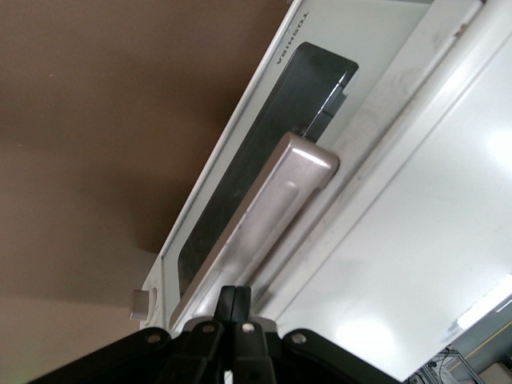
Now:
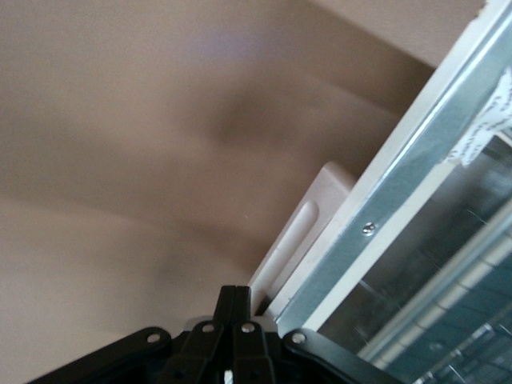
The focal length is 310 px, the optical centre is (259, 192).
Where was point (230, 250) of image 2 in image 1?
[42, 109]
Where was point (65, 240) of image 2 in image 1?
out of view
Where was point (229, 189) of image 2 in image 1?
[21, 40]
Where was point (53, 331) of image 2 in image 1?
out of view
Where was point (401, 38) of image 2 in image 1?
out of view
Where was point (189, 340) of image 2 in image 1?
on the gripper
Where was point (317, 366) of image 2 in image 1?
on the gripper
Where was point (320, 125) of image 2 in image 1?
out of view
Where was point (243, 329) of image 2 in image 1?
on the gripper
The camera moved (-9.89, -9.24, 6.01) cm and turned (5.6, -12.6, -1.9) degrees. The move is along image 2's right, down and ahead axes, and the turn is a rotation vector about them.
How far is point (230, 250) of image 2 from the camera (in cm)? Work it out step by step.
Same point in image 1: (42, 109)
Lens distortion: small
Without the rotation = (42, 109) rotated by (-5.6, 12.6, 1.9) degrees = (136, 143)
Shift in y = 143 - 250 = -107 px
Pixels from centre = 143 - 192 = -49 px
Depth = (focal length * move down - pixels from centre * move ahead) / shift = (310 * (-9.24) - (-49) * 6.01) / (-107) = (-2864.4 - (-294.49)) / (-107) = -2569.91 / (-107) = 24.0 cm
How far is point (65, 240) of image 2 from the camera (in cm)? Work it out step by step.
Same point in image 1: out of view, so can't triangulate
Depth by eye ~ 22.1 cm
